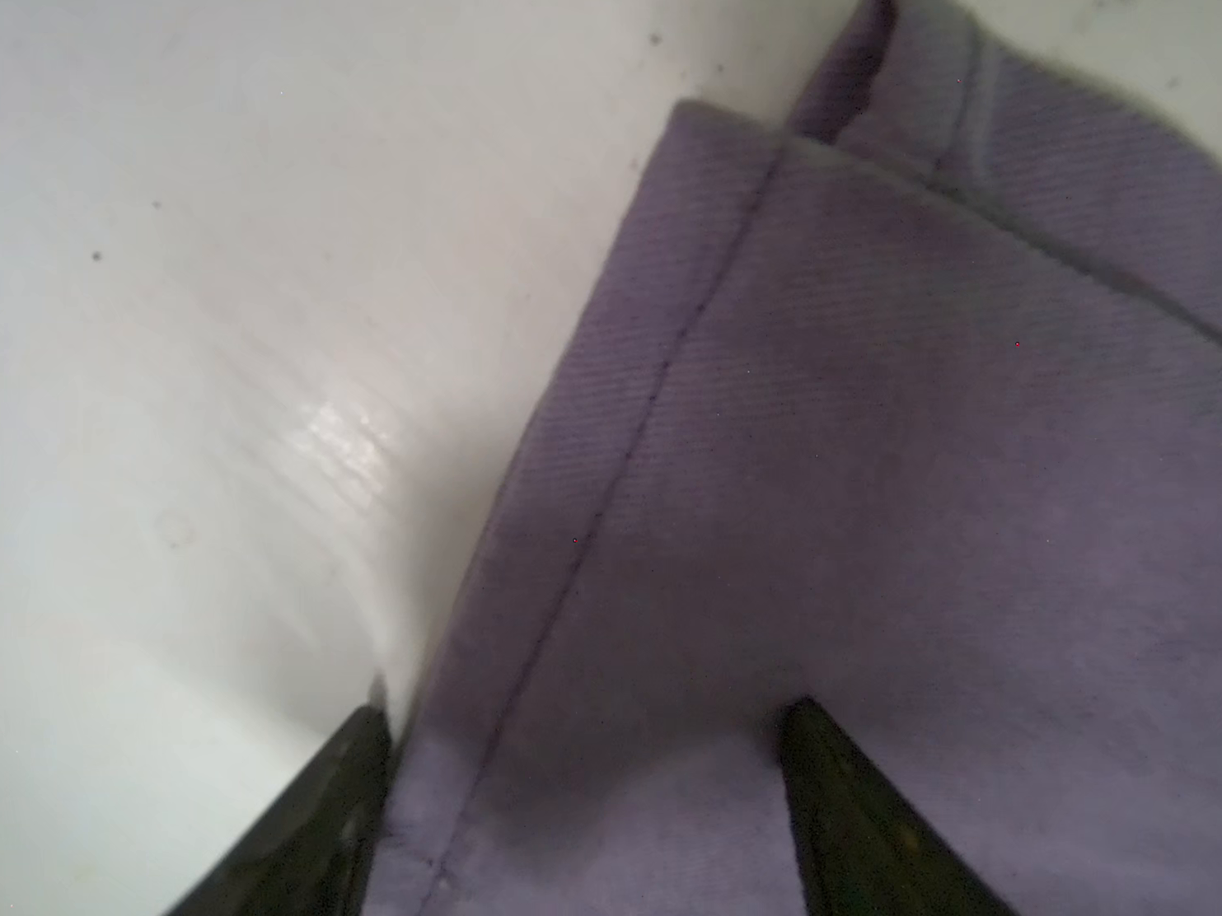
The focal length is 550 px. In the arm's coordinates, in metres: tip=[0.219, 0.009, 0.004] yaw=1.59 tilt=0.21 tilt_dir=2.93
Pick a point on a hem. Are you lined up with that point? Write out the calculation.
Hem: pixel (648, 371)
Spot straight below the gripper: (580, 725)
Error right in the picture ≈ 0.010 m
Error up in the picture ≈ 0.059 m
Picture right, in the arm's axes = (cos(yaw), sin(yaw)) = (cos(1.59), sin(1.59)) = (-0.019, 1.000)
Picture up, in the arm's axes = (-sin(yaw), cos(yaw)) = (-1.000, -0.019)
Move = error right × picture right + error up × picture up = 0.010 × (-0.019, 1.000) + 0.059 × (-1.000, -0.019) = (-0.059, 0.009) m
Goal = tip + move = (0.219, 0.009) + (-0.059, 0.009) = (0.160, 0.018) m
Distance to move = √((-0.059)² + 0.009²) = 0.060 m
Lined up (within 0.02 m)? 0.060 ≥ 0.02, so no
